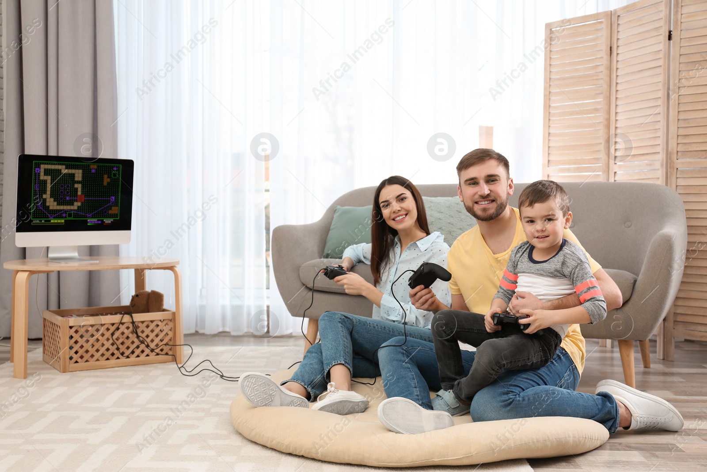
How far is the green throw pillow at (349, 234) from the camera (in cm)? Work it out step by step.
Opposite edges: (339, 205), (339, 258)
Actual span ≈ 26.0 cm
Apparent span = 258 - 205 = 53 px
Focal length ≈ 540 px
Depth = focal length * actual span / apparent span = 540 * 26.0 / 53 = 264.9 cm
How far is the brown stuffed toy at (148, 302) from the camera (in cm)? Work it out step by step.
Opposite edges: (129, 302), (163, 300)
Actual span ≈ 16.3 cm
Apparent span = sqrt((163 - 129)^2 + (302 - 300)^2) = 34 px
Depth = focal length * actual span / apparent span = 540 * 16.3 / 34 = 258.9 cm
